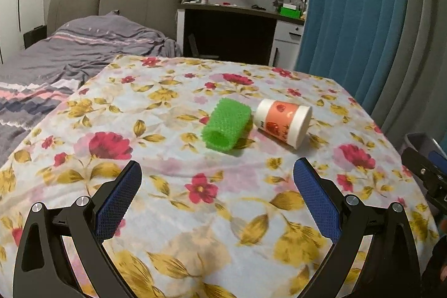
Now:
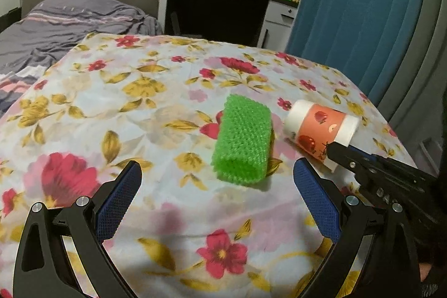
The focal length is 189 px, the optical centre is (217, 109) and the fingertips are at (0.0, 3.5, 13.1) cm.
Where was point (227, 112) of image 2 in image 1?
[216, 108]
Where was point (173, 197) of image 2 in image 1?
[175, 155]
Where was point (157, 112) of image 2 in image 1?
[171, 110]
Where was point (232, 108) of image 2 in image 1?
[219, 106]
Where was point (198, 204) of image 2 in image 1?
[190, 160]
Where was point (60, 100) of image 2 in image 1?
[101, 101]
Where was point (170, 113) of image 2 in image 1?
[179, 110]
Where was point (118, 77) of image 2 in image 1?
[145, 88]
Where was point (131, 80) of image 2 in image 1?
[154, 90]
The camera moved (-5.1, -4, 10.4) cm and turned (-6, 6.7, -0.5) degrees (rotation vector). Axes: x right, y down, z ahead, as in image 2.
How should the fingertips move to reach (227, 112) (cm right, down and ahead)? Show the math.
Match in image 1: (216, 108)
Lens distortion: small
With the camera's turn undone = (216, 108) rotated by (6, -6.7, 0.5) degrees = (194, 88)
Parallax in x = 194 − 227 = -33 px
Pixels from centre = 194 − 217 = -23 px
Depth = (focal length × move right − pixels from centre × move ahead) ÷ parallax = (189 × (-5.1) − (-23) × 10.4) ÷ (-33) = (-963.9 − (-239.2)) ÷ (-33) = -724.7 ÷ (-33) = 22.0 cm
Right of the camera = (x − centre x) × depth ÷ focal length = (227 − 217) × 22.0 ÷ 189 = 1.2 cm
Down from the camera = (y − centre y) × depth ÷ focal length = (112 − 109) × 22.0 ÷ 189 = 0.3 cm
Offset = (right, down, depth) − fingertips = (1.2, 0.3, 22.0) − (0.0, 3.5, 13.1) = (1.2, -3.2, 8.9) cm
Is that point where the fingertips would close? no
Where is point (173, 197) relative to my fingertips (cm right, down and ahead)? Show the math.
Match in image 1: (175, 155)
Lens distortion: too large to triangulate
Estimated depth ≈ 15.1 cm
Right of the camera ≈ -3.9 cm
Down from the camera ≈ 7.8 cm
Offset = (right, down, depth) − fingertips = (-3.9, 7.8, 15.1) − (0.0, 3.5, 13.1) = (-3.9, 4.3, 2.0) cm
Is that point where the fingertips would close? no
